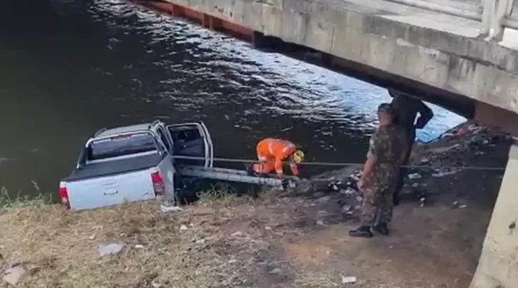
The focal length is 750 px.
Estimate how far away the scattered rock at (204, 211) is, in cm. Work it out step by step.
Edges: (192, 211), (214, 210)
Actual span ≈ 31.9 cm
Span in the image = √((214 − 192)² + (211 − 210)²) = 22 px
Depth = focal length × actual span / span in the image = 750 × 31.9 / 22 = 1087.5 cm
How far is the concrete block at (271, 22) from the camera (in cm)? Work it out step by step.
Edges: (272, 5), (271, 35)
Actual span ≈ 34.8 cm
Span in the image = √((272 − 271)² + (35 − 5)²) = 30 px
Depth = focal length × actual span / span in the image = 750 × 34.8 / 30 = 870.0 cm
